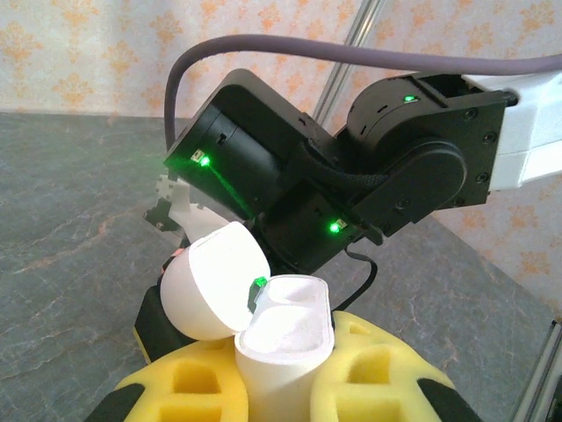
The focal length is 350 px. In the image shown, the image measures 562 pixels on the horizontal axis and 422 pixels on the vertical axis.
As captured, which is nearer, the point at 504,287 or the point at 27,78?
the point at 27,78

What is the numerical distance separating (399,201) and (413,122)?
0.038 meters

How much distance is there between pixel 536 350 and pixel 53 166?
29.42 inches

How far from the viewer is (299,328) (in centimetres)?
7.6

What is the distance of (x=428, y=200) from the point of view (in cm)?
17.0

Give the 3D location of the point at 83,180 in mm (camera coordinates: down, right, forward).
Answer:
(-41, -256, 455)

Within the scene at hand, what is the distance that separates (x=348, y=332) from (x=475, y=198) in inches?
5.56

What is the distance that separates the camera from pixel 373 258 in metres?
0.556

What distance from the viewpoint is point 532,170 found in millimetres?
176

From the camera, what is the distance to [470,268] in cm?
64.7

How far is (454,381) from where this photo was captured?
41.4 cm

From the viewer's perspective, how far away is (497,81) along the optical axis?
0.575 ft

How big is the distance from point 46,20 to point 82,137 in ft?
0.540

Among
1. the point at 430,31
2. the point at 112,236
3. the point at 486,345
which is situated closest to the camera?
the point at 112,236

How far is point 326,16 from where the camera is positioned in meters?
0.795

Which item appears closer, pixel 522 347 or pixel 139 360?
pixel 139 360

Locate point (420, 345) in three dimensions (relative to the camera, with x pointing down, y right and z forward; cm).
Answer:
(17.1, 18.3, 43.8)

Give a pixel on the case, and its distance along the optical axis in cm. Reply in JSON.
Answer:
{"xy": [285, 330], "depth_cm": 7.6}
